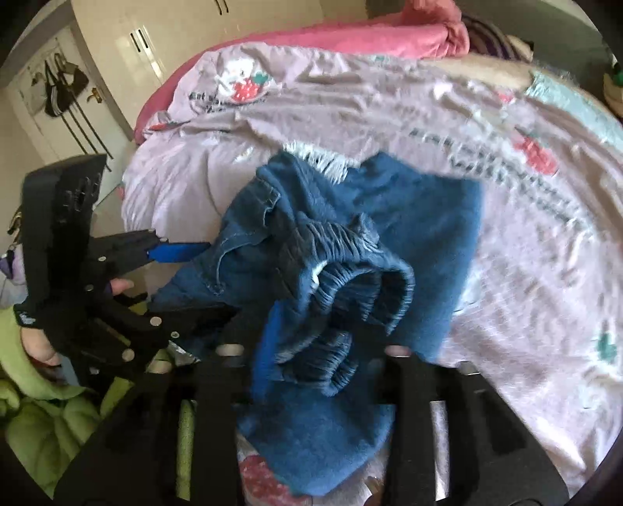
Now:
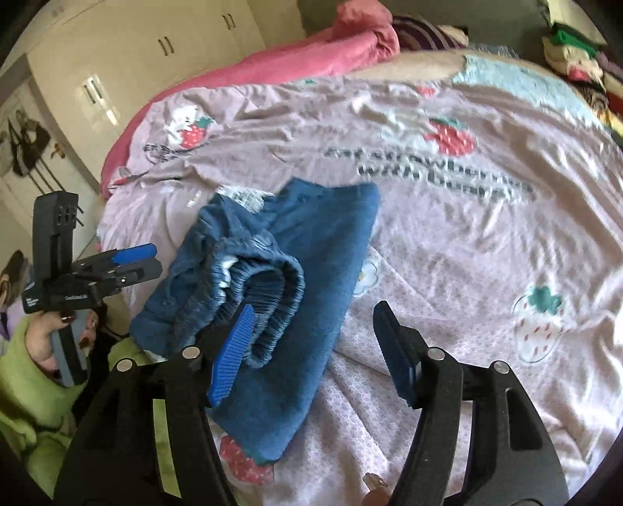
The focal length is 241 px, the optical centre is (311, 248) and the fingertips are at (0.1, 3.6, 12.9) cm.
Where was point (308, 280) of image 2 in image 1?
[414, 293]
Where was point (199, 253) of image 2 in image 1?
[262, 227]
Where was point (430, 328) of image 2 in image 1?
[526, 363]
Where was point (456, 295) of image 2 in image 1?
[546, 329]
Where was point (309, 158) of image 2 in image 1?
[392, 134]
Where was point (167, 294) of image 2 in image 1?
[216, 276]
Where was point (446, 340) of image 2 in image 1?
[536, 378]
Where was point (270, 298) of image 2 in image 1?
[357, 307]
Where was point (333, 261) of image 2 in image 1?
[441, 269]
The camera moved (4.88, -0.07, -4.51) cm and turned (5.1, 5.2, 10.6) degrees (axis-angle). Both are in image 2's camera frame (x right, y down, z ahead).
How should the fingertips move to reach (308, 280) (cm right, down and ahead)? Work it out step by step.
Same point in image 1: (414, 293)
Lens distortion: small
Without the rotation = (414, 293) rotated by (-5.1, -5.2, -10.6) degrees = (399, 296)
Shift in x = 399 - 308 = 91 px
Pixels from centre = 399 - 311 = 88 px
Depth = (focal length * move right - pixels from centre * move ahead) / shift = (241 * 4.88 - 88 * (-4.51)) / 91 = (1176.08 - (-396.88)) / 91 = 1572.96 / 91 = 17.3 cm
Right of the camera = (x - centre x) * depth / focal length = (308 - 311) * 17.3 / 241 = -0.2 cm
Down from the camera = (y - centre y) * depth / focal length = (280 - 248) * 17.3 / 241 = 2.3 cm
From the fingertips = (right, down, depth) - fingertips = (-0.2, 2.3, 17.3) - (0.1, 3.6, 12.9) = (-0.3, -1.3, 4.4) cm
Between the fingers? no
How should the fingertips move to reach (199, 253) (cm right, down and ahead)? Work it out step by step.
Same point in image 1: (262, 227)
Lens distortion: too large to triangulate
Depth: about 20.2 cm
Right of the camera: about -10.1 cm
Down from the camera: about 0.5 cm
From the fingertips = (right, down, depth) - fingertips = (-10.1, 0.5, 20.2) - (0.1, 3.6, 12.9) = (-10.2, -3.1, 7.3) cm
Between the fingers? no
